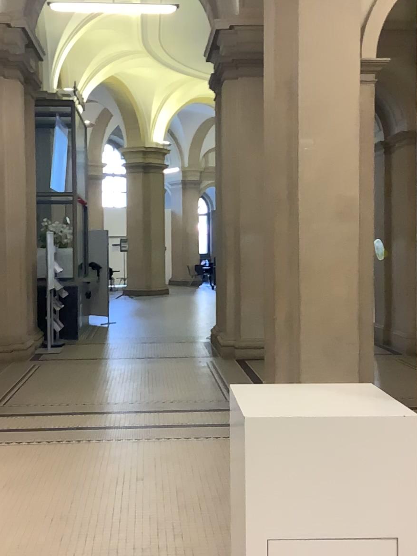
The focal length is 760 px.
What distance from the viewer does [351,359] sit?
322 cm

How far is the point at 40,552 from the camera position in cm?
391

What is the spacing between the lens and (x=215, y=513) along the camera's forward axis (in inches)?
173

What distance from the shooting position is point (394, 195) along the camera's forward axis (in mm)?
3300

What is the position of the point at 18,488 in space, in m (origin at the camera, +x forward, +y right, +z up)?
(4.76, -1.18, -1.31)

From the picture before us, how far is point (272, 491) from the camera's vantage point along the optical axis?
2.61m

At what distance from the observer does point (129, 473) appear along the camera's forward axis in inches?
197

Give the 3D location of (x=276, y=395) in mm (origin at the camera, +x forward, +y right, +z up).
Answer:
(2778, 245, -425)

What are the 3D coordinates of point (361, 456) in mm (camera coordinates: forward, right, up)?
(2620, 521, -605)

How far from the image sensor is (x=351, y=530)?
2.63 meters

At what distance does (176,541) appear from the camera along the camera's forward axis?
403 cm

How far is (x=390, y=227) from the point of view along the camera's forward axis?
3.34m
